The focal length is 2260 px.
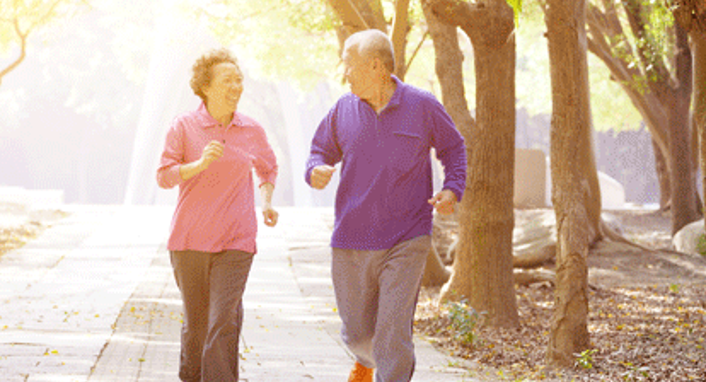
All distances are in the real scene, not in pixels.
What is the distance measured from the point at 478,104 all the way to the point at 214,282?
971 cm

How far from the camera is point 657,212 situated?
177ft

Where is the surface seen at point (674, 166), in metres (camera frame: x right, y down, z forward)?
(5.82, -0.45, 40.85)

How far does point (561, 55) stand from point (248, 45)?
146ft

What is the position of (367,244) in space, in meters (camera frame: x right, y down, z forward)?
(0.07, 0.26, 10.89)

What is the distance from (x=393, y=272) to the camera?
424 inches

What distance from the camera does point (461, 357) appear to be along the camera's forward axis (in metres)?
17.7

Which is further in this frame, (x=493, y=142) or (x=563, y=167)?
(x=493, y=142)

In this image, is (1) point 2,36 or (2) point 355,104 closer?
(2) point 355,104

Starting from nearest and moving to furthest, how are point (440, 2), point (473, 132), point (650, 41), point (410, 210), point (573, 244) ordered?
point (410, 210) → point (573, 244) → point (440, 2) → point (473, 132) → point (650, 41)

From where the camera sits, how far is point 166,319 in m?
21.3

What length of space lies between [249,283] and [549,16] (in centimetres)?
1411

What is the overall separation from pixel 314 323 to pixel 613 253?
50.5 ft

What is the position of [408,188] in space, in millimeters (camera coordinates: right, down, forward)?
(268, -12, 10901)

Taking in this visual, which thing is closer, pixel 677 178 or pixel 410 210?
pixel 410 210

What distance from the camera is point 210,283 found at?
37.0ft

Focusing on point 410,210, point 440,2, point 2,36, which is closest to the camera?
point 410,210

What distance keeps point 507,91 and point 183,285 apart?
9.63m

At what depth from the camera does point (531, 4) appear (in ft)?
143

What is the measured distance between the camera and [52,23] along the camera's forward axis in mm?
60683

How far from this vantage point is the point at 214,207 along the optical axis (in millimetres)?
11234

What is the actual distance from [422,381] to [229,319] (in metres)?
4.16

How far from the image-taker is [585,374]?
14432 mm
